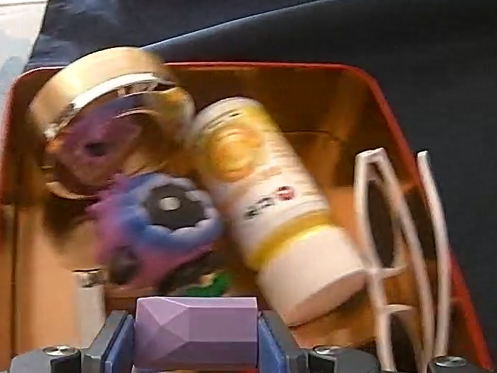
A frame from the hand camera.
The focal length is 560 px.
1. To protect a centred gripper from the gold round tin at pixel (111, 114), on which side should a bumper pad go, right or left?
(A) right (B) left
B
2. To centre the red tin at pixel (384, 117), which direction would be counterproductive to pan, right or left?
(A) left (B) right
A
3. Which would a lidar pulse from the camera bounce back from later: the yellow bottle at pixel (274, 203) or the purple faceted block at pixel (196, 334)?
(A) the yellow bottle (B) the purple faceted block
A
